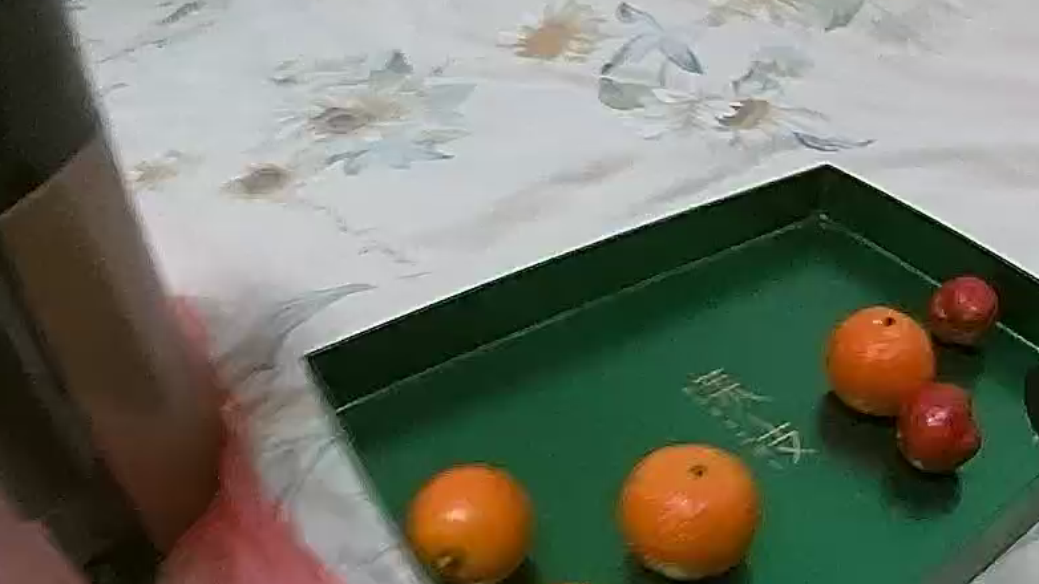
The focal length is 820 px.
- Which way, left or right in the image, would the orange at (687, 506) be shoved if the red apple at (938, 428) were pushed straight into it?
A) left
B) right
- A) left
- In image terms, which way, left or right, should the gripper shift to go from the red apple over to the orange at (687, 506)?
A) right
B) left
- B) left
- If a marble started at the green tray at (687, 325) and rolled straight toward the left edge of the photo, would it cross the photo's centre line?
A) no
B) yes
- B) yes
